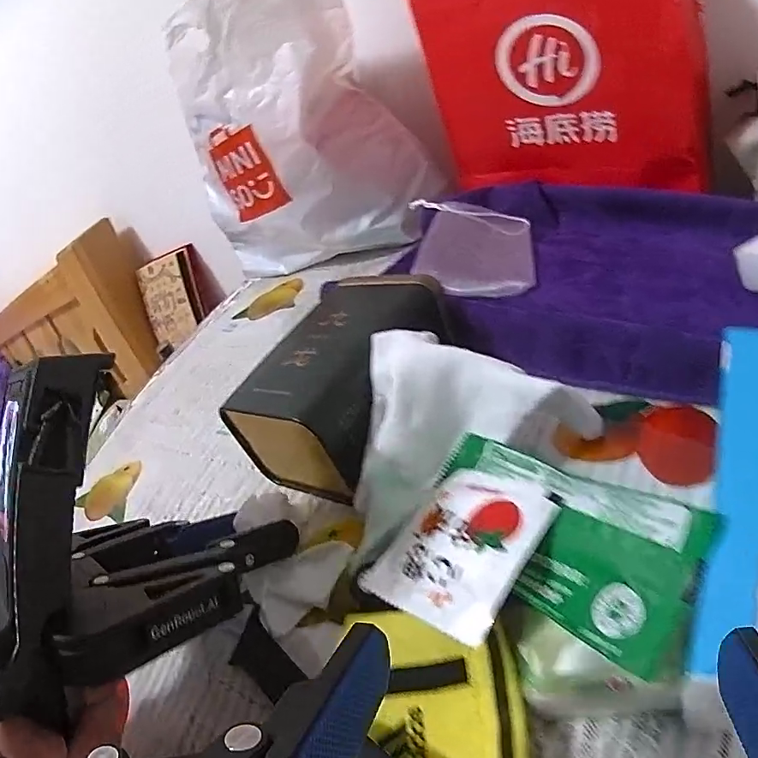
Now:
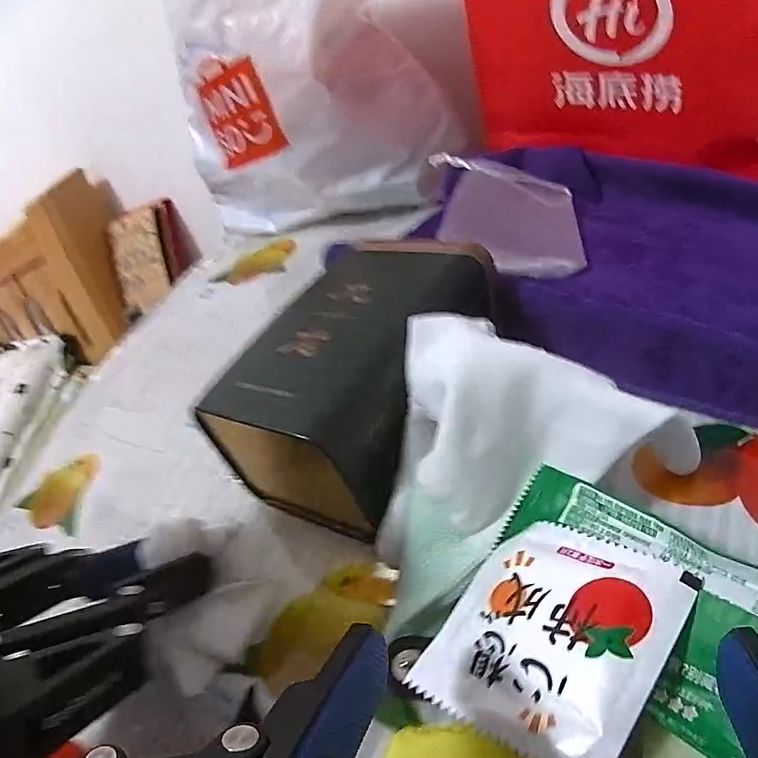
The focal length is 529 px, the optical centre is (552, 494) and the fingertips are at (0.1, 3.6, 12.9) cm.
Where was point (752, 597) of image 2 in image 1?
[599, 508]
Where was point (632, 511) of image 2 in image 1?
[525, 458]
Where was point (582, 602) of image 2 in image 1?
[476, 517]
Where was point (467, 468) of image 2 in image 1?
[409, 436]
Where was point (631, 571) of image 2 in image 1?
[512, 494]
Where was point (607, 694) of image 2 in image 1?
[488, 578]
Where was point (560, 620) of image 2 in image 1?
[461, 530]
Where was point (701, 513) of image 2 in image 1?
[603, 467]
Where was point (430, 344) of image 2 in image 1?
[385, 351]
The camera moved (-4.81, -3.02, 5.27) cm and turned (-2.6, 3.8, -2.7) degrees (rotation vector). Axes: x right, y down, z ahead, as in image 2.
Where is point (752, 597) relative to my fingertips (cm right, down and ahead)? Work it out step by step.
In image 1: (599, 508)
Lens distortion: small
Corrected for the turn = (599, 508) rotated by (2.6, -3.8, 2.7) degrees = (564, 485)
Disparity in x = 564 - 752 = -188 px
Pixels from centre = 564 - 552 = 12 px
Depth = (focal length × move right - pixels from centre × move ahead) / disparity = (529 × (-4.81) - 12 × 5.27) / (-188) = (-2544.49 - 63.24) / (-188) = -2607.73 / (-188) = 13.9 cm
Right of the camera ≈ 5.6 cm
Down from the camera ≈ 2.9 cm
Offset = (right, down, depth) - fingertips = (5.6, 2.9, 13.9) - (0.1, 3.6, 12.9) = (5.5, -0.7, 1.0) cm
If I closed now, would that point be between the fingertips? no
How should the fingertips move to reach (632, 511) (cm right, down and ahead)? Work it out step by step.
In image 1: (525, 458)
Lens distortion: small
Corrected for the turn = (525, 458) rotated by (2.6, -3.8, 2.7) degrees = (492, 431)
Disparity in x = 492 - 632 = -140 px
Pixels from centre = 492 - 552 = -60 px
Depth = (focal length × move right - pixels from centre × move ahead) / disparity = (529 × (-4.81) - (-60) × 5.27) / (-140) = (-2544.49 - (-316.2)) / (-140) = -2228.29 / (-140) = 15.9 cm
Right of the camera = (x - centre x) × depth / focal length = (632 - 552) × 15.9 / 529 = 2.4 cm
Down from the camera = (y - centre y) × depth / focal length = (511 - 494) × 15.9 / 529 = 0.5 cm
Offset = (right, down, depth) - fingertips = (2.4, 0.5, 15.9) - (0.1, 3.6, 12.9) = (2.3, -3.1, 3.0) cm
If I closed now, would that point be between the fingertips? no
